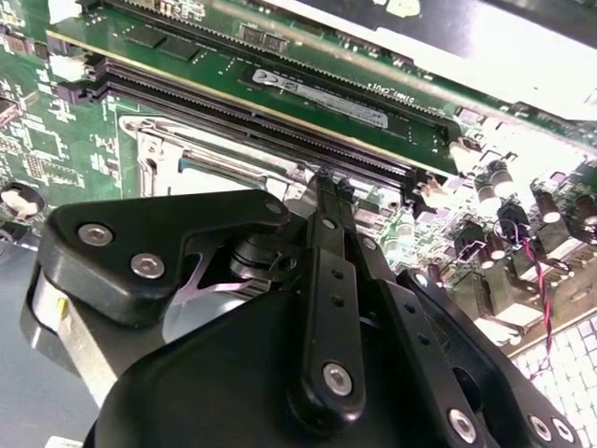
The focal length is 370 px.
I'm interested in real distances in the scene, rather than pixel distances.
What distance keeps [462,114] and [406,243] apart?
2.62 inches

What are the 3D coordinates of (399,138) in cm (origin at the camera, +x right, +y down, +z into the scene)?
(3.4, -2.8, 12.4)

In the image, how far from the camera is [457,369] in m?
0.097

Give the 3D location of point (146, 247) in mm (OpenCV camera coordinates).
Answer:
(-31, 5, 76)

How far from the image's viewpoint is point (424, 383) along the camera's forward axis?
6.9cm

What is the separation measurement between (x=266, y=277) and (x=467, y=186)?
0.104m

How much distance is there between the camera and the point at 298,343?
0.070 m

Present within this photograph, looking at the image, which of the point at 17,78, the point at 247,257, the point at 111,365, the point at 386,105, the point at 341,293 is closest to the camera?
the point at 111,365

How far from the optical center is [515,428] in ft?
0.248

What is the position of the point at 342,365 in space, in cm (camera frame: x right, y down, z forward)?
(0.8, 2.5, 6.5)

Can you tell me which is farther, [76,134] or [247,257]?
[76,134]

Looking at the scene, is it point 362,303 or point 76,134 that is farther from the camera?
point 76,134

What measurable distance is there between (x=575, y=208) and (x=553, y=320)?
0.051 meters

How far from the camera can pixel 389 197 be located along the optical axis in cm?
17.2

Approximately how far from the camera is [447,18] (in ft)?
0.184

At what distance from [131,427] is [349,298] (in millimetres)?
49

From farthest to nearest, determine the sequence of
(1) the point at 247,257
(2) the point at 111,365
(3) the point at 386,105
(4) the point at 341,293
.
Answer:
1. (3) the point at 386,105
2. (1) the point at 247,257
3. (4) the point at 341,293
4. (2) the point at 111,365

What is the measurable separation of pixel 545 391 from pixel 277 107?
0.545 feet

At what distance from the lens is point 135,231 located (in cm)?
7.8

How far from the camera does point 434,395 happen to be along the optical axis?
0.067 metres

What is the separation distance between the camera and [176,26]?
0.419ft

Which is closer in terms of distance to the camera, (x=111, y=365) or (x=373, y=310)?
(x=111, y=365)

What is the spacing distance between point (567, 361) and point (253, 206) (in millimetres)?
151
